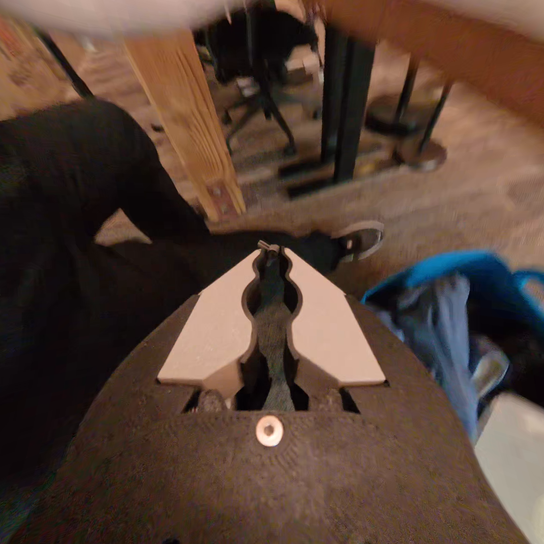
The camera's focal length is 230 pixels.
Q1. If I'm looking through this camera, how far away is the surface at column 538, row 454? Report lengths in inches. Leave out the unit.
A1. 14.3

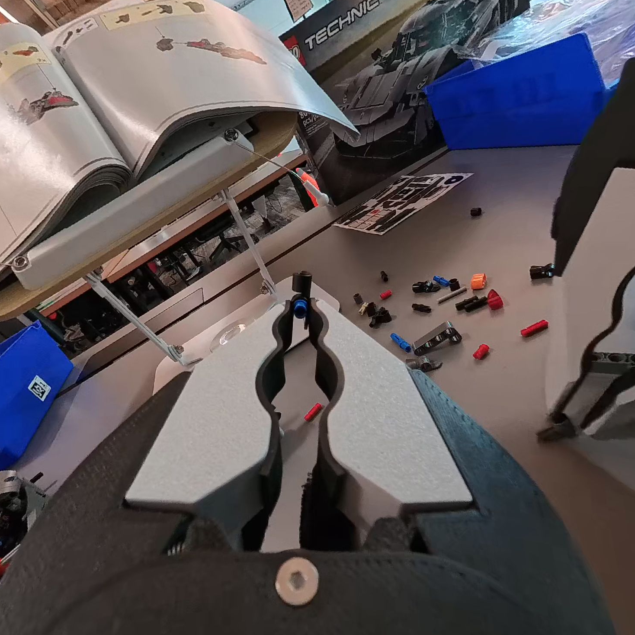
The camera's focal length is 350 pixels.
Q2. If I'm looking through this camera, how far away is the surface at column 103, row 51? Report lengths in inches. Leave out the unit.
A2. 12.2

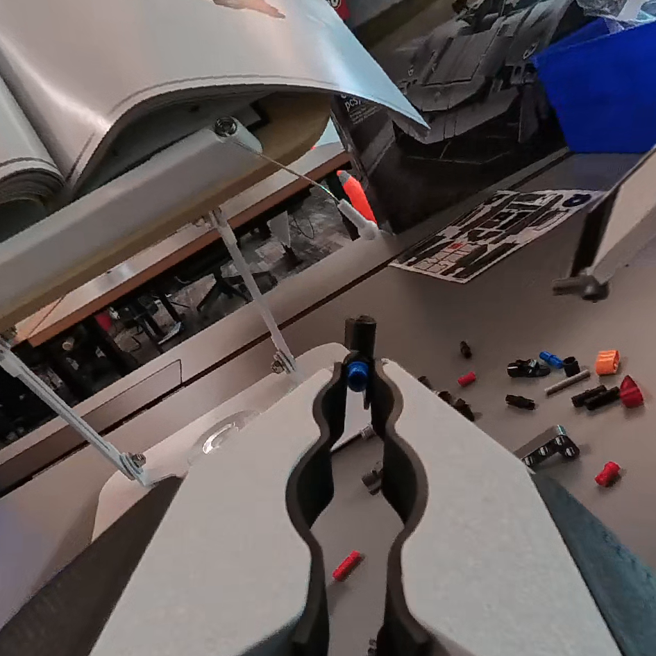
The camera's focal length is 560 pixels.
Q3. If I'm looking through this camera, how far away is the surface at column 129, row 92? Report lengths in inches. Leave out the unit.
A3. 11.7

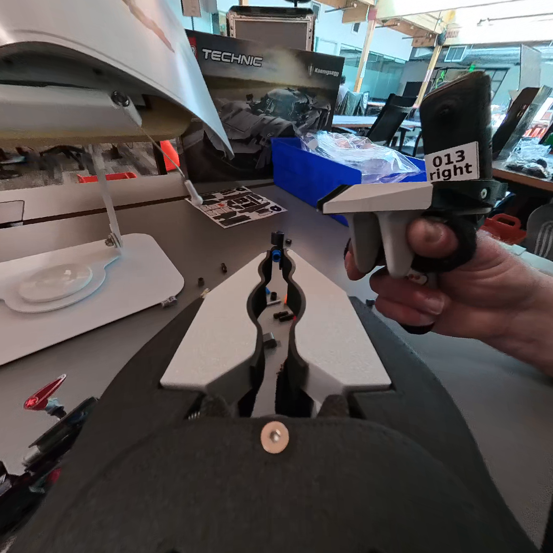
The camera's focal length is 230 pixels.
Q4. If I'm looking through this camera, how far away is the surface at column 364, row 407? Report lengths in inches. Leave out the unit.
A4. 2.3

